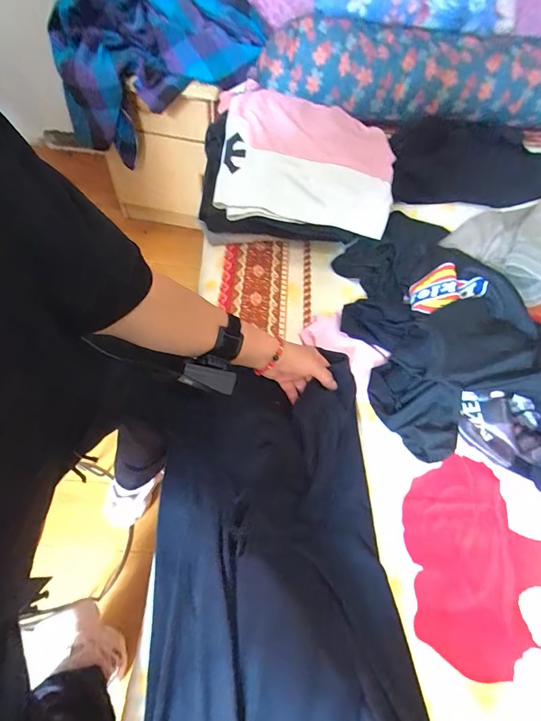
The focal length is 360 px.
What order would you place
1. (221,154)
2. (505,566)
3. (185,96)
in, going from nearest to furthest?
1. (505,566)
2. (221,154)
3. (185,96)

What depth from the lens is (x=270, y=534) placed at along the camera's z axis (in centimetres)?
43.7

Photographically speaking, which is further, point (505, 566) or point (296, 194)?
point (296, 194)

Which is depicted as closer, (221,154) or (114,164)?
(221,154)

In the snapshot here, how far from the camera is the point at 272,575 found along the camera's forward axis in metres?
0.420

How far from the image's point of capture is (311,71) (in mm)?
778

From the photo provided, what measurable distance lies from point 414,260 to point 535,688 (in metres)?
0.628

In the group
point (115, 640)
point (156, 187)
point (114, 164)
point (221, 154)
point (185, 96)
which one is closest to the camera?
point (221, 154)

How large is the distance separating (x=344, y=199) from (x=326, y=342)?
0.877 feet

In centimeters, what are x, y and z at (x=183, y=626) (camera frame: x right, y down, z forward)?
(-9.9, 30.5, 40.8)

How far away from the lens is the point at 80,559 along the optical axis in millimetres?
850

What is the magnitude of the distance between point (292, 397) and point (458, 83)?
837 millimetres

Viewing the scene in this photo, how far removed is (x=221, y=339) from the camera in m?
0.453

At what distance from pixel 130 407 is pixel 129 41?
95.0cm

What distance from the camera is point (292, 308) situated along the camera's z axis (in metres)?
0.625

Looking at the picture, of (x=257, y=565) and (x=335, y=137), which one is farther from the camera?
(x=335, y=137)

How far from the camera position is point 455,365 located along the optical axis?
19.52 inches

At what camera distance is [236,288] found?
0.643 meters

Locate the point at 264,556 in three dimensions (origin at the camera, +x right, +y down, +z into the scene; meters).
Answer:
(-0.007, 0.235, 0.427)

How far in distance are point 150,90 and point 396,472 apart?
1.064 m

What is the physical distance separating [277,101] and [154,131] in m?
0.568

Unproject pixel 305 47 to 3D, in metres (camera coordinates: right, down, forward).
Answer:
(0.072, -0.653, 0.743)

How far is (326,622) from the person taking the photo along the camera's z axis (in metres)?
0.404
